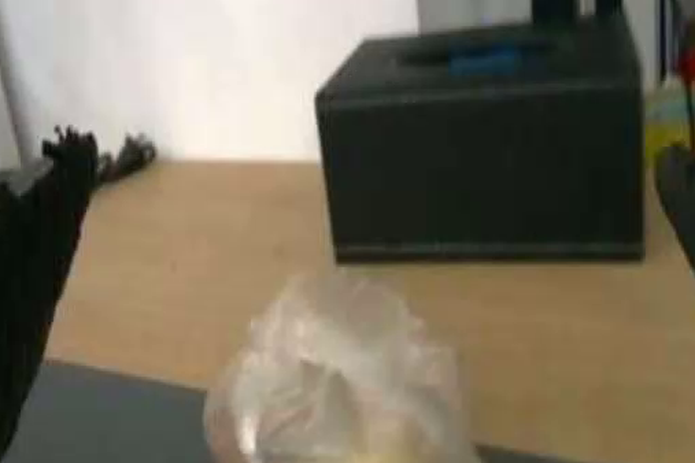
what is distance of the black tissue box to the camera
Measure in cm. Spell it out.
forty-one centimetres
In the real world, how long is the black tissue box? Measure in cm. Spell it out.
nineteen centimetres
